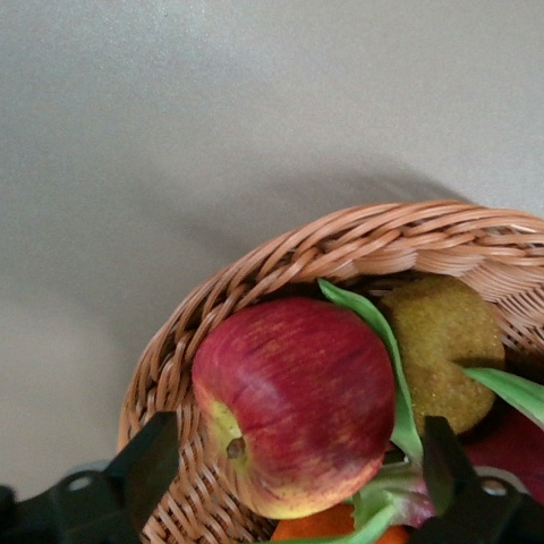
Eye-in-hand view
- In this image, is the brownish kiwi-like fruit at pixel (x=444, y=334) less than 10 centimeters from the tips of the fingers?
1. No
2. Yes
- 2
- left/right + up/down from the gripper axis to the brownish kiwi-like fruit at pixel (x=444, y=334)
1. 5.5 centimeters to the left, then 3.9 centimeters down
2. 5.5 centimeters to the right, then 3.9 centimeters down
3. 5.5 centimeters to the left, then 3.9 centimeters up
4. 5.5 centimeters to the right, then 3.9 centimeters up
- 4
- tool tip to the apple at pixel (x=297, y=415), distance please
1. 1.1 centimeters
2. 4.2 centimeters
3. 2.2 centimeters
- 2
